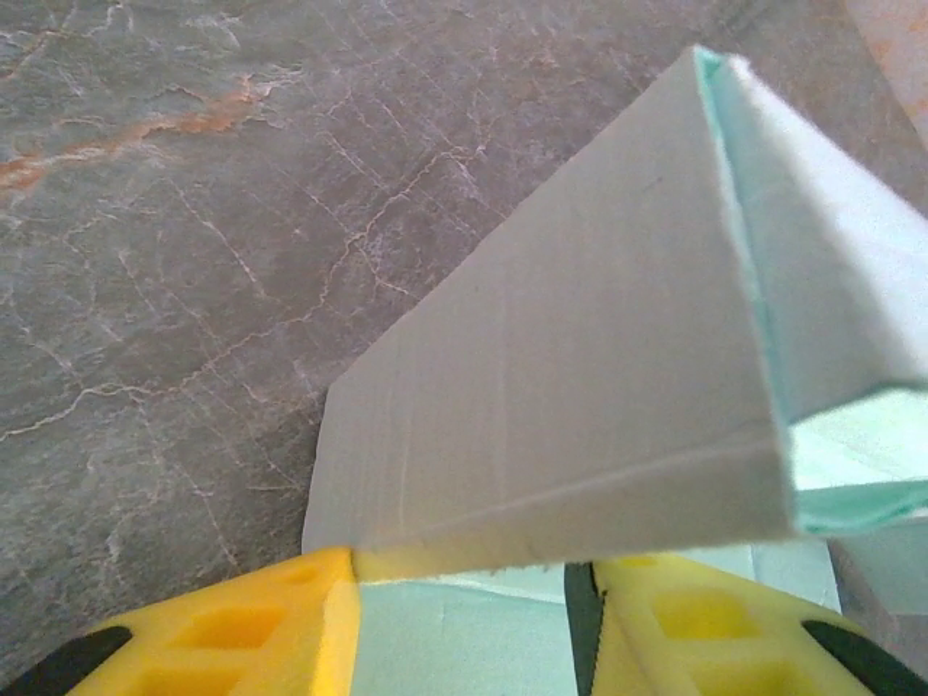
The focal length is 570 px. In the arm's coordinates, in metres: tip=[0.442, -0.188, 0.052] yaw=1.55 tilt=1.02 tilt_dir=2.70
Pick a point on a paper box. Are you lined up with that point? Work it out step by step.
Paper box: pixel (711, 283)
Going straight down, the gripper lands at: (373, 573)
Gap right in the picture: about -0.011 m, after correcting for the viewing angle (in raw pixels, the point is right of the landing spot)
Gap up in the picture: about 0.018 m
Picture right, in the arm's axes = (cos(yaw), sin(yaw)) = (cos(1.55), sin(1.55)) = (0.021, 1.000)
Picture up, in the arm's axes = (-sin(yaw), cos(yaw)) = (-1.000, 0.021)
Move = gap right * picture right + gap up * picture up = -0.011 * (0.021, 1.000) + 0.018 * (-1.000, 0.021) = (-0.018, -0.011) m
Target = tip + move = (0.442, -0.188) + (-0.018, -0.011) = (0.424, -0.199) m
Length of the move = sqrt((-0.018)^2 + (-0.011)^2) = 0.021 m
Lined up (within 0.02 m)? 0.021 >= 0.02, so no
